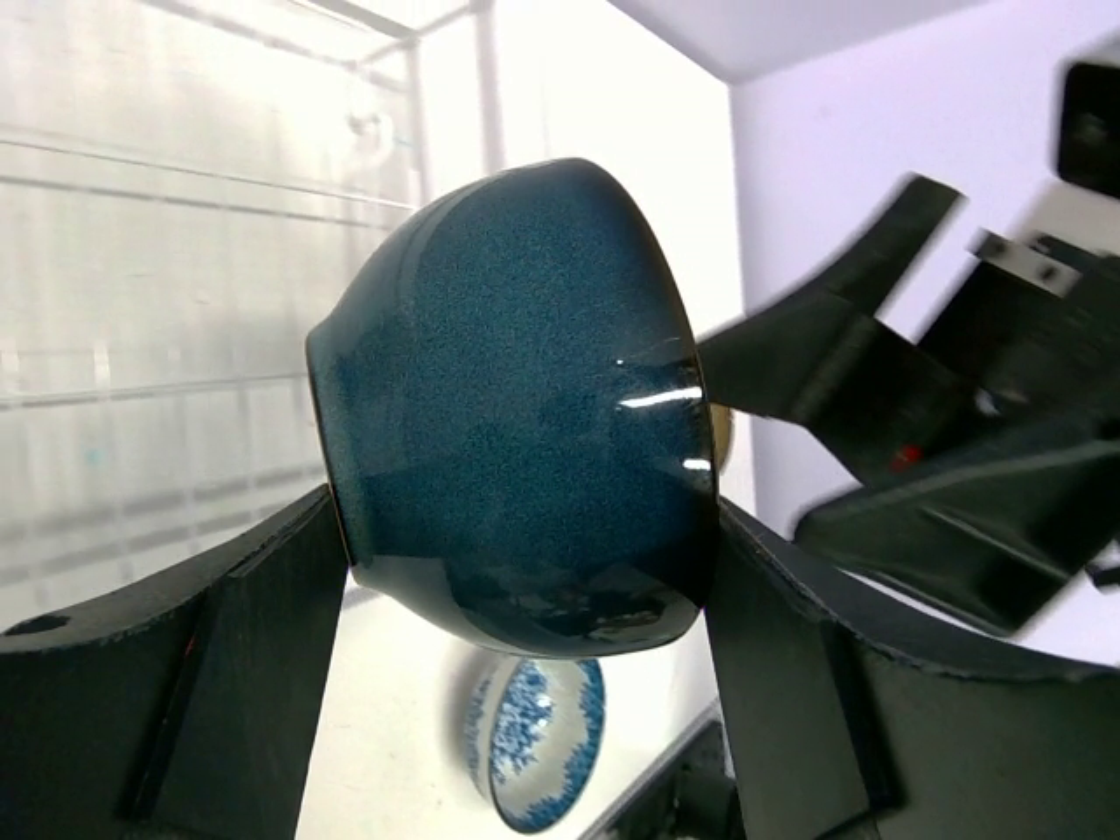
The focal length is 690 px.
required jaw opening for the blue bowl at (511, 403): 7 centimetres
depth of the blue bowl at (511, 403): 12 centimetres
